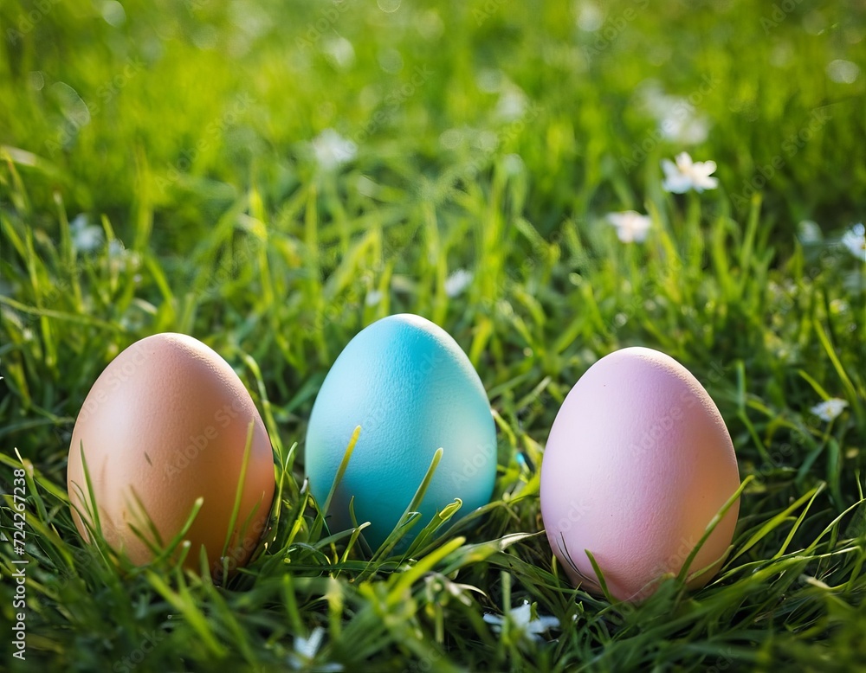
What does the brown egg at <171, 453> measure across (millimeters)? 45
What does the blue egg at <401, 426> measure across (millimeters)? 43
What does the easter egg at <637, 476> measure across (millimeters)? 43
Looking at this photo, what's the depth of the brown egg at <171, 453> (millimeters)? 255
